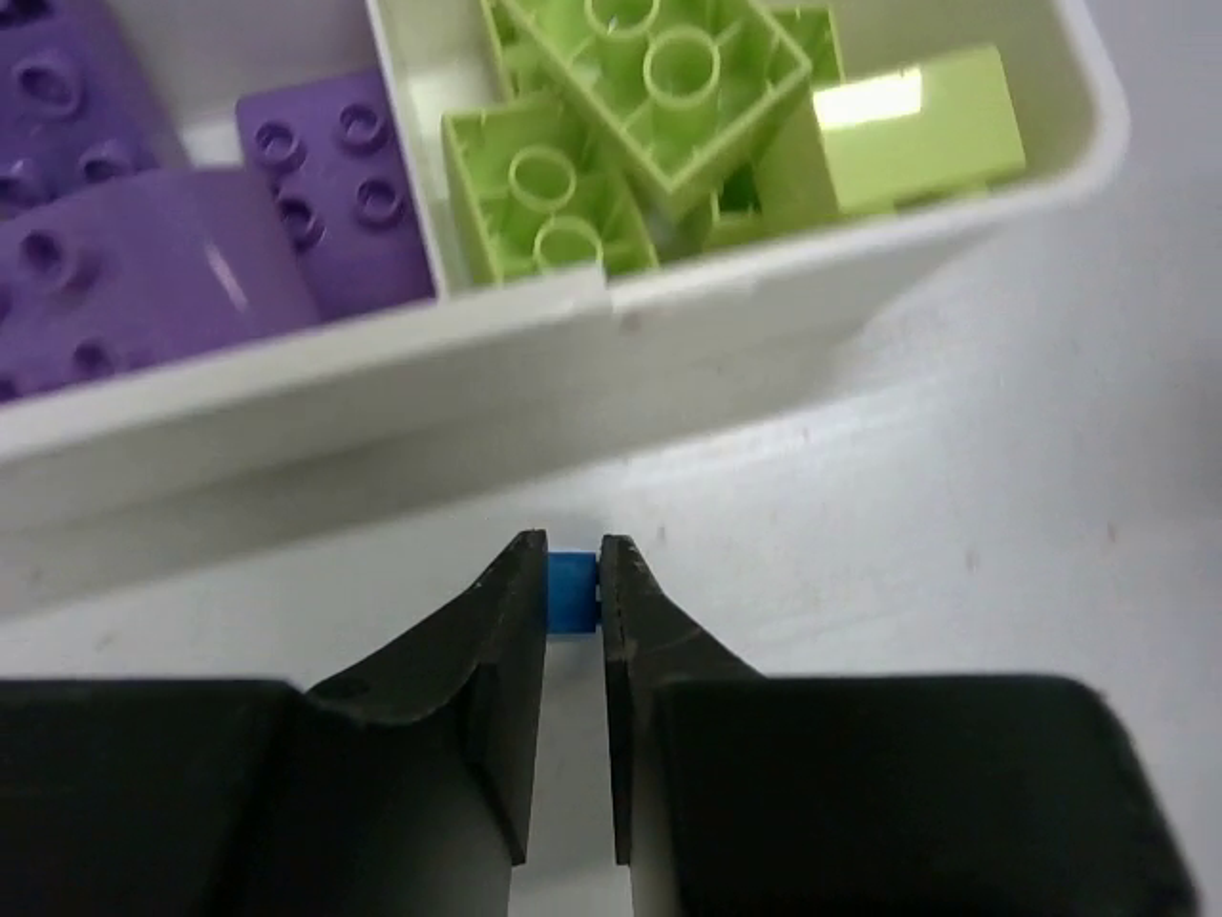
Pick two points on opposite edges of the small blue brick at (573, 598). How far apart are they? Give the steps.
True span ≈ 1.6 cm
Endpoints: (573, 553), (573, 633)
Apparent span = 633 - 553 = 80 px
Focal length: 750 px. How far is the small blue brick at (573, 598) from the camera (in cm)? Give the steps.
Distance from the camera = focal length * true span / apparent span = 750 * 1.6 / 80 = 15.0 cm
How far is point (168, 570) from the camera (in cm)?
15.3
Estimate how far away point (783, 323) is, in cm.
14.9
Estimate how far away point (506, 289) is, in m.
0.100
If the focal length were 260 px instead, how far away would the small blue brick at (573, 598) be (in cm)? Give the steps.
Distance from the camera = focal length * true span / apparent span = 260 * 1.6 / 80 = 5.2 cm
